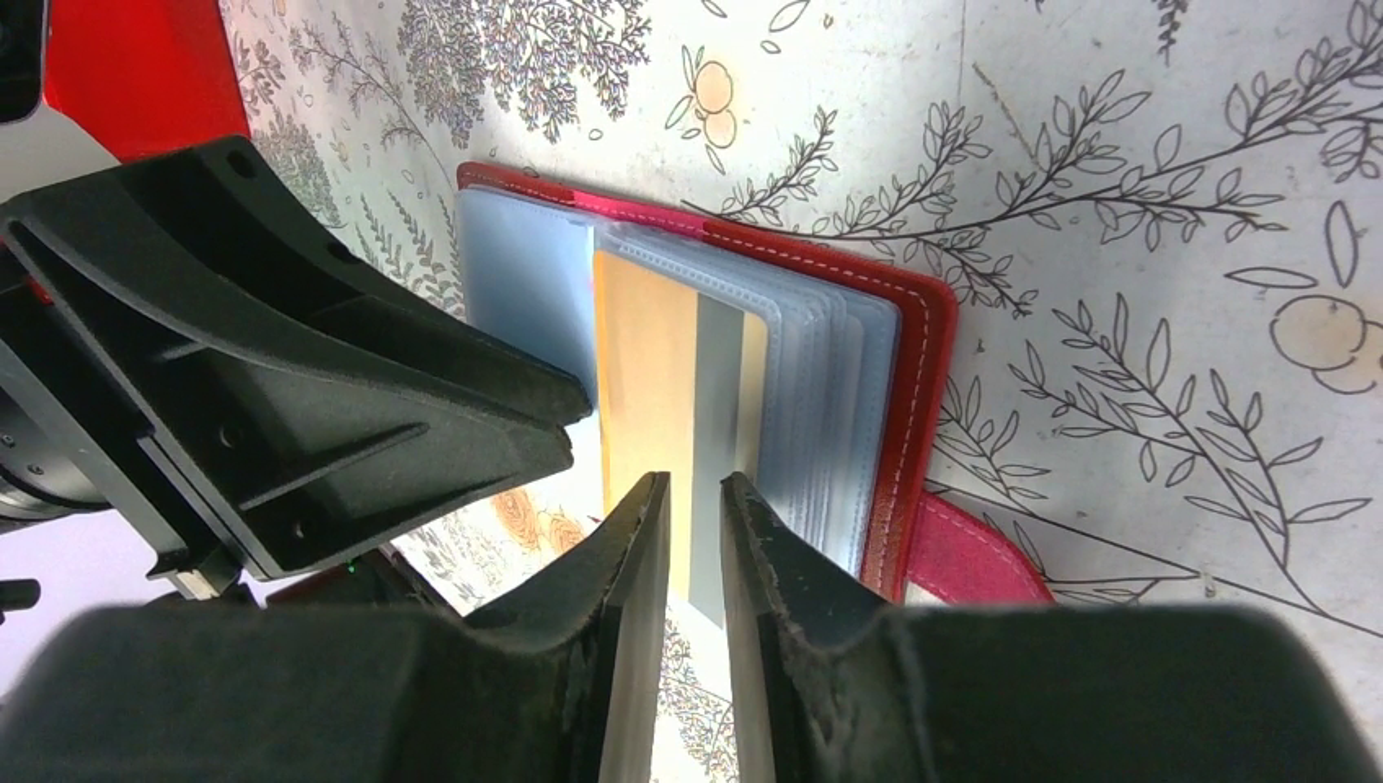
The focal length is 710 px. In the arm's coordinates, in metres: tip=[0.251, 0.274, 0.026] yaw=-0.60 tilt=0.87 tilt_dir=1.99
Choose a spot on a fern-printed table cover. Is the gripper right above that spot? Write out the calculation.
Fern-printed table cover: at (1106, 159)
Where the gripper would land: (765, 447)
Gap right in the picture ≈ 0.058 m
Gap up in the picture ≈ 0.069 m
Picture right, in the arm's axes = (cos(yaw), sin(yaw)) = (cos(-0.60), sin(-0.60)) = (0.825, -0.565)
Picture up, in the arm's axes = (-sin(yaw), cos(yaw)) = (0.565, 0.825)
Move = gap right × picture right + gap up × picture up = 0.058 × (0.825, -0.565) + 0.069 × (0.565, 0.825) = (0.087, 0.024) m
Goal = tip + move = (0.251, 0.274) + (0.087, 0.024) = (0.338, 0.298) m
Distance to move = √(0.087² + 0.024²) = 0.090 m
Lined up (within 0.02 m)? 0.090 ≥ 0.02, so no
